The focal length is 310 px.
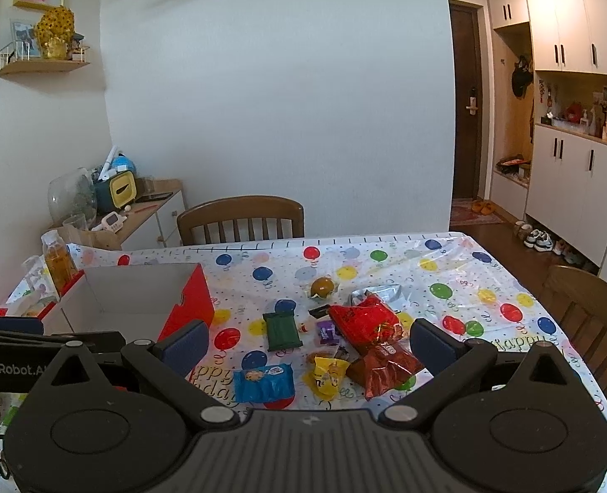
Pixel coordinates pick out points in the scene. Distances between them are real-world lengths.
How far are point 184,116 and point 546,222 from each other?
2577mm

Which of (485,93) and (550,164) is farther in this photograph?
(485,93)

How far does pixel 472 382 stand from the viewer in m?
0.067

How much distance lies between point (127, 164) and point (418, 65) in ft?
4.425

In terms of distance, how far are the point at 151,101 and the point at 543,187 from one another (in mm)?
2679

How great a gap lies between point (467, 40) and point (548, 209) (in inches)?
70.80

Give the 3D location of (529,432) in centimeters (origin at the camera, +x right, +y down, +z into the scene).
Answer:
(4.4, 3.6, 4.1)

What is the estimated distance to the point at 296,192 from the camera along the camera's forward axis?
1.394 meters

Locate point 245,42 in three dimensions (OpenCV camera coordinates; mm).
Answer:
(-247, -851, 1097)

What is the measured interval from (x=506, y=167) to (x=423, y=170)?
1.827 metres

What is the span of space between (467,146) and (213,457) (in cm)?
333.3

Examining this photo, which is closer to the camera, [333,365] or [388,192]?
[333,365]

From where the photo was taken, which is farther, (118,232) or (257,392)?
(118,232)

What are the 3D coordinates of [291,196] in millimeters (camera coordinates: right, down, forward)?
(-55, -224, 1402)

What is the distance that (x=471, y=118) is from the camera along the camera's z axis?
2.611m

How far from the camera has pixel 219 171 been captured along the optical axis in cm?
134.8

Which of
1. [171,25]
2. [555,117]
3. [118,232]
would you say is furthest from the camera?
[555,117]

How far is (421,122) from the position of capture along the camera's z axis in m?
1.240

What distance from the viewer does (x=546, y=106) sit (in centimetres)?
177.9

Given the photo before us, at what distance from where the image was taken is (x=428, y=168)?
1334mm

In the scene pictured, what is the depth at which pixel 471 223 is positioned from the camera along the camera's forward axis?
250.3 cm

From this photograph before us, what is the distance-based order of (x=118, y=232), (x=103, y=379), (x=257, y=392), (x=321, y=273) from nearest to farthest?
(x=103, y=379) < (x=257, y=392) < (x=321, y=273) < (x=118, y=232)

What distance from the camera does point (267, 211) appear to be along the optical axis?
41.41 inches
